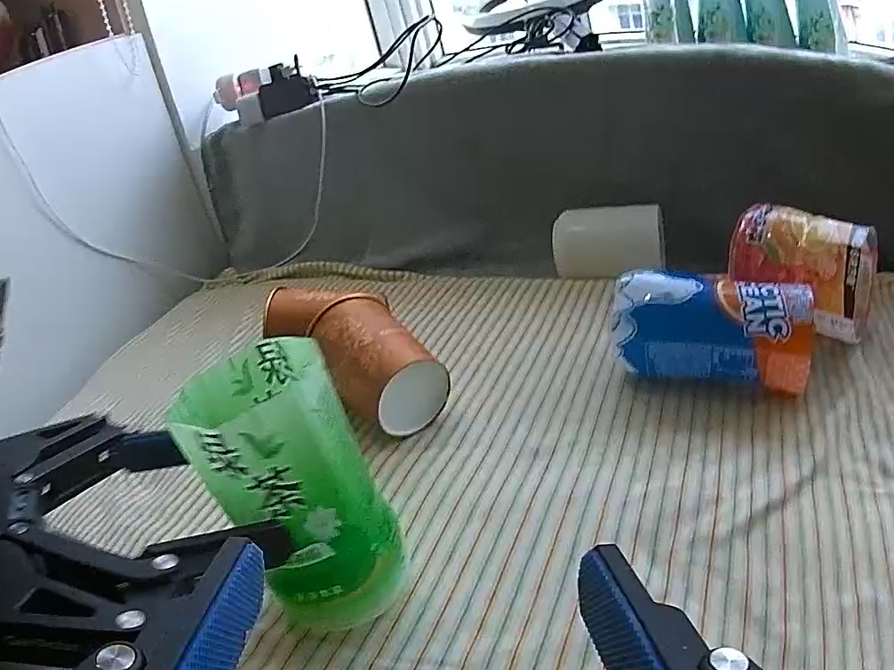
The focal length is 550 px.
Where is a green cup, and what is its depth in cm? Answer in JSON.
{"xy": [262, 426], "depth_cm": 17.1}
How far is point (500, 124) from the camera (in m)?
0.450
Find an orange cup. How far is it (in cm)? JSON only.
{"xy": [391, 382], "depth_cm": 30.4}
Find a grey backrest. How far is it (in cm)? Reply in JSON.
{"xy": [455, 178], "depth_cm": 50.2}
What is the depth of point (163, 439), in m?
0.235
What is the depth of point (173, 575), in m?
0.153
